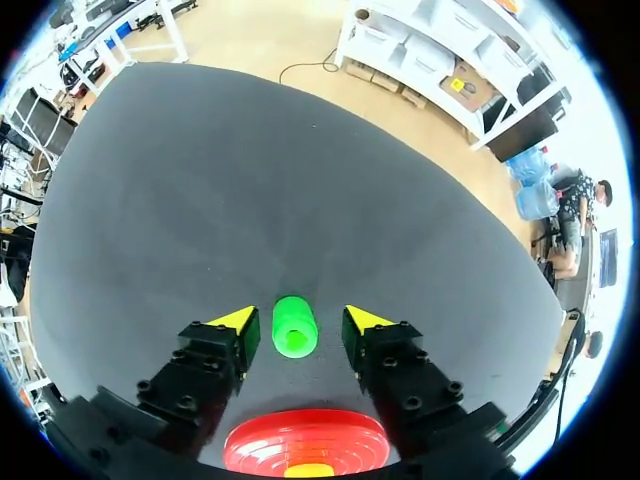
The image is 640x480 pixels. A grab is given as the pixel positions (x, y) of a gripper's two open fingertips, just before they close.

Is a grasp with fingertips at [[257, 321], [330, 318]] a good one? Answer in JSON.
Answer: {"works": true}

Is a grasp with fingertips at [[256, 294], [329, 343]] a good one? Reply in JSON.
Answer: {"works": true}

